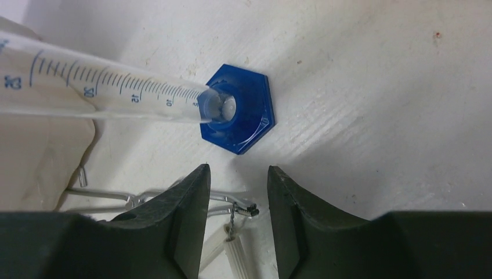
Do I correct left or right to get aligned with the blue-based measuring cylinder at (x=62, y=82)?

Left, judging by the image.

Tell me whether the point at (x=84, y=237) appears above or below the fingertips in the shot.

In the shot, the point at (x=84, y=237) is below the fingertips.

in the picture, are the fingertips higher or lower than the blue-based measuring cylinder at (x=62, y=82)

The fingertips are lower in the picture.

